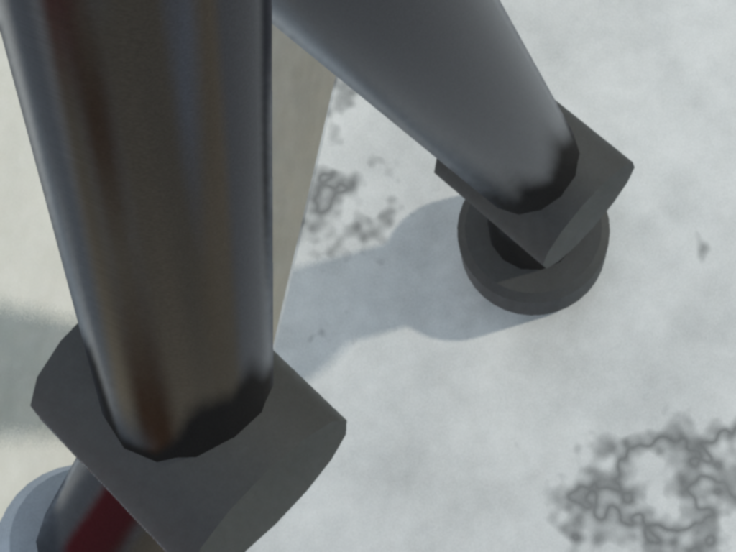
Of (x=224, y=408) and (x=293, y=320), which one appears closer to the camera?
(x=224, y=408)

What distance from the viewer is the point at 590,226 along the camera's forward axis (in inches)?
19.88

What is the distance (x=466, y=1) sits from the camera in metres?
0.255

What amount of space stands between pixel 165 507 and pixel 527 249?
23.8 centimetres

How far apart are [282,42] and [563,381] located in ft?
1.308

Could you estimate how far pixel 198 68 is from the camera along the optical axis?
17.6 cm

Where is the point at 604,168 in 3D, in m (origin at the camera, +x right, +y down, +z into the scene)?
(0.092, -0.042, 0.463)

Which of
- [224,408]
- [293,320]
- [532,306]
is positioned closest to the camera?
[224,408]

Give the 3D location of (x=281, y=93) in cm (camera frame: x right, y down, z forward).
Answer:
(-6.5, -13.8, 89.3)

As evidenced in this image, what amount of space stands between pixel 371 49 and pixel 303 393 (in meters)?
0.096

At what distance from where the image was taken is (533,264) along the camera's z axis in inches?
21.97

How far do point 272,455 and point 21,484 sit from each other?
12.88 inches

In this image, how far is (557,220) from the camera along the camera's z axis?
0.462 metres

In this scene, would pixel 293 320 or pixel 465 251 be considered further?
pixel 293 320

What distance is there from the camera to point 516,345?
1.948 ft

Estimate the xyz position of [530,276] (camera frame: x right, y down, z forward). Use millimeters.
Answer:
(78, 0, 566)

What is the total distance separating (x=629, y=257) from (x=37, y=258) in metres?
0.289

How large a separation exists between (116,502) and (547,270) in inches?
12.04

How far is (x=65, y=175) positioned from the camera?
0.650 feet

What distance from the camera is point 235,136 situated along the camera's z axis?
7.71 inches

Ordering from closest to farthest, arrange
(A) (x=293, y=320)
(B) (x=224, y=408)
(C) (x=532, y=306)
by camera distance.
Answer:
(B) (x=224, y=408) → (C) (x=532, y=306) → (A) (x=293, y=320)

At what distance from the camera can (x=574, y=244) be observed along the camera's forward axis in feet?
1.656
